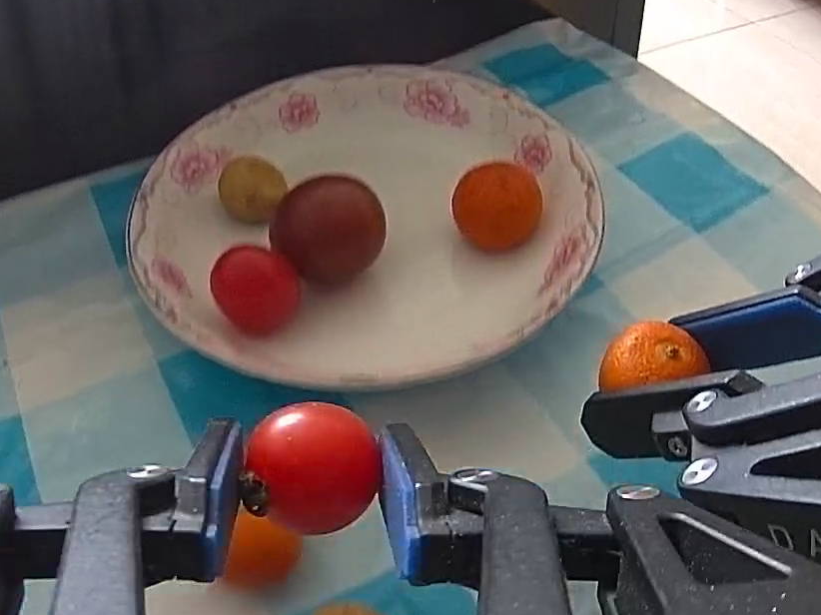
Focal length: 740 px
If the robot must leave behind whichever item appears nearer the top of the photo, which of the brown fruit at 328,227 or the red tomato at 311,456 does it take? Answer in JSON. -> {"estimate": "the red tomato"}
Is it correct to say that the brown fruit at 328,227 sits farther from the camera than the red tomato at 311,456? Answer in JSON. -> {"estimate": "yes"}
